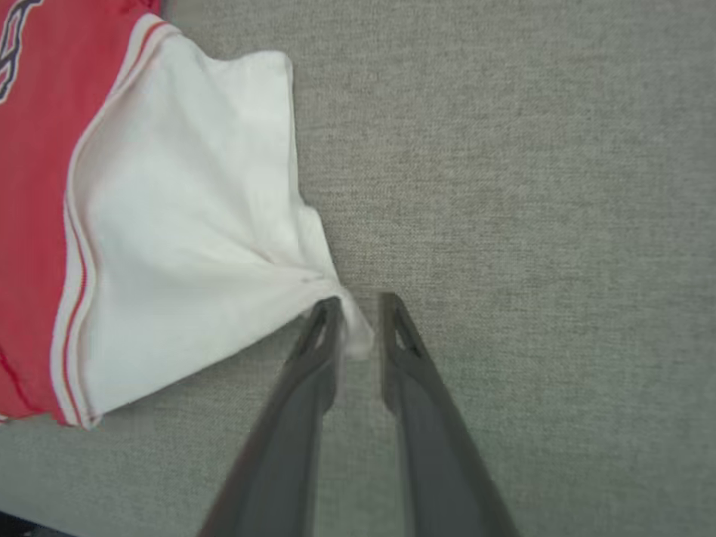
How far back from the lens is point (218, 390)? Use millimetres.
139mm.

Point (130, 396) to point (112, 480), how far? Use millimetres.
44mm.

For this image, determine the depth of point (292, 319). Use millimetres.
131mm.

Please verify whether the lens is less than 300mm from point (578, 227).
Yes.

